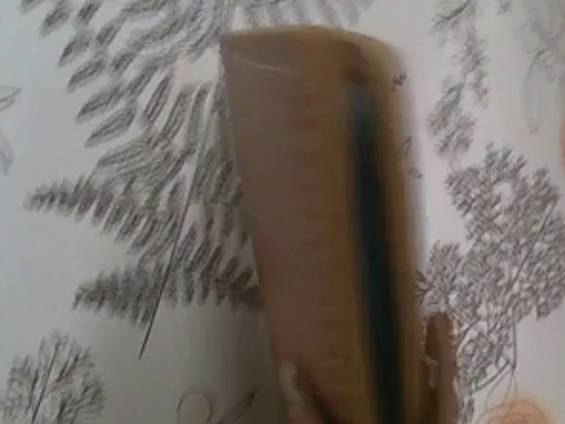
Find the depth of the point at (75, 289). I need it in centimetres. That's 14.0 centimetres.
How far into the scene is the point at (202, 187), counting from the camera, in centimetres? It's 15.7 centimetres away.
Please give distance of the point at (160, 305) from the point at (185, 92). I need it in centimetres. It comes to 4.3 centimetres.
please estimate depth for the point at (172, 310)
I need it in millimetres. It's 150 millimetres away.
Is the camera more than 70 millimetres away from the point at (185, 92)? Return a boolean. true
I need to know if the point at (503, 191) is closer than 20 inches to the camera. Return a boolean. true
